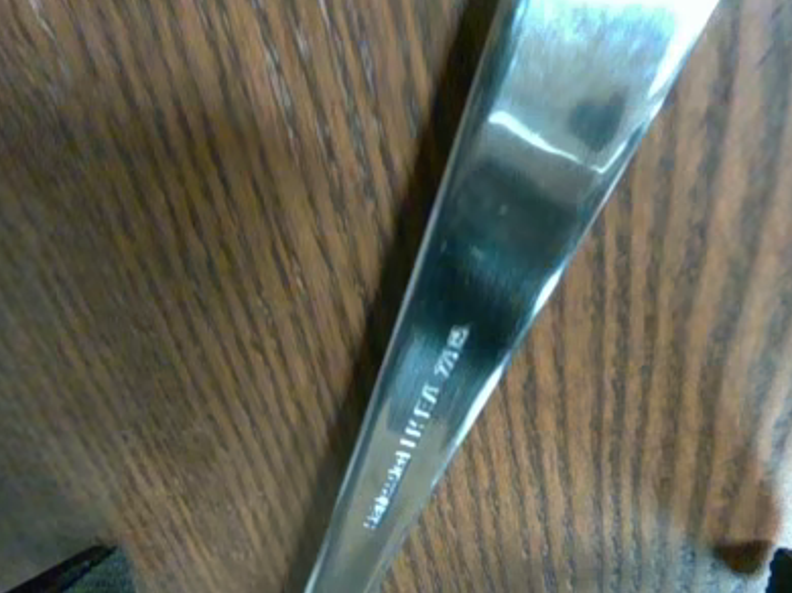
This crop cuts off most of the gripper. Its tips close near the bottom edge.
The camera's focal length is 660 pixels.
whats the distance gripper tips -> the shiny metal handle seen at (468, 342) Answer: Approx. 3.8cm
